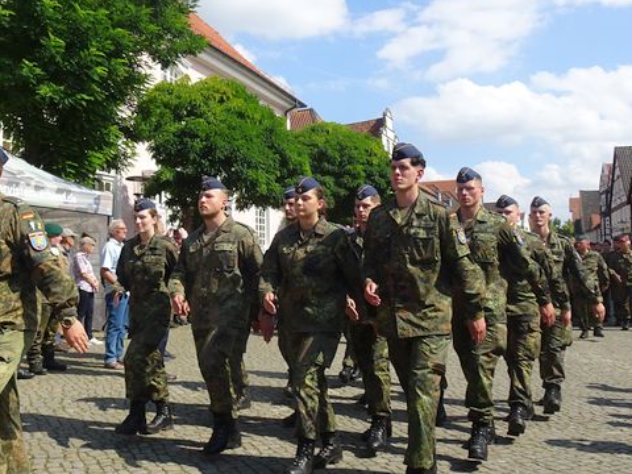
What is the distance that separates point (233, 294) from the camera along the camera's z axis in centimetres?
498

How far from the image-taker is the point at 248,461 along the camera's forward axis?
4.83 meters

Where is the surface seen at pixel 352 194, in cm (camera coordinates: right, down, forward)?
(194, -233, 3713)

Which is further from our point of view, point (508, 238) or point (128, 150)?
point (128, 150)

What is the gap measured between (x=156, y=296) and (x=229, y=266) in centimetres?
99

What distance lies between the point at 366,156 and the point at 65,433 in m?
33.1

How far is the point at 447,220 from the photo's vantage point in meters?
4.38

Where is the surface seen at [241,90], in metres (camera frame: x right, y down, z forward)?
(-2.69, -5.29, 24.26)

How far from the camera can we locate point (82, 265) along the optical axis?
973cm

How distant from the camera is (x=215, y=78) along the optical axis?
24.1m

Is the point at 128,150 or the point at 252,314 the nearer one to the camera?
the point at 252,314

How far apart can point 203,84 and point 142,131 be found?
6880 millimetres

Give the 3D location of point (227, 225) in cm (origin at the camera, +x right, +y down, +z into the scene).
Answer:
(-69, -9, 520)

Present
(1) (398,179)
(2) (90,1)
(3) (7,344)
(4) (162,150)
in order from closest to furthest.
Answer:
(3) (7,344), (1) (398,179), (2) (90,1), (4) (162,150)

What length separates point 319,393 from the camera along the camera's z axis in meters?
4.47

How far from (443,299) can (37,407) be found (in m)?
4.27

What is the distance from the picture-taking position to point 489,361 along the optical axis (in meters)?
5.15

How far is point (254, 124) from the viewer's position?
22813 millimetres

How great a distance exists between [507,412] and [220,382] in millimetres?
3137

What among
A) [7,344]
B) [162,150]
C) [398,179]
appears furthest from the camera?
[162,150]

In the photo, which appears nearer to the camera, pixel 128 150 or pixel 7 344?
pixel 7 344

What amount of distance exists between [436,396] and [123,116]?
556 inches

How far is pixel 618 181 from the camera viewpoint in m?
64.0
